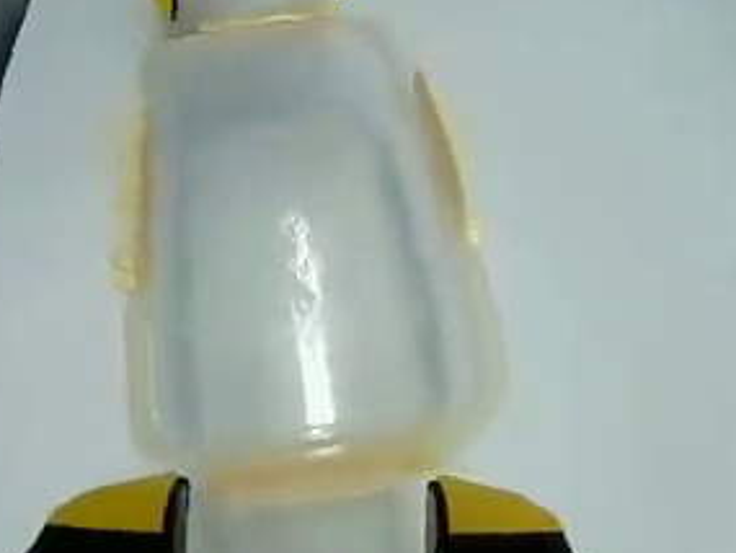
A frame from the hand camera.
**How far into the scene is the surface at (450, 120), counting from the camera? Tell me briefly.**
28.6 cm or so.

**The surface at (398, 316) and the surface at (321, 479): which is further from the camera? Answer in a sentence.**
That would be the surface at (398, 316).

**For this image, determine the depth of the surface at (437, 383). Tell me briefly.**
22.4 cm or so.

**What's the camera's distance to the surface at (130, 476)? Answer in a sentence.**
The depth is 19.5 cm.

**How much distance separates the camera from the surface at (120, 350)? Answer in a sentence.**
It's about 21.7 cm away.

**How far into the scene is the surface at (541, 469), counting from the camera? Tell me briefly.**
About 21.2 cm from the camera.

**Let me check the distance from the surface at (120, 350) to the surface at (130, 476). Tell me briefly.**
About 5.6 cm.

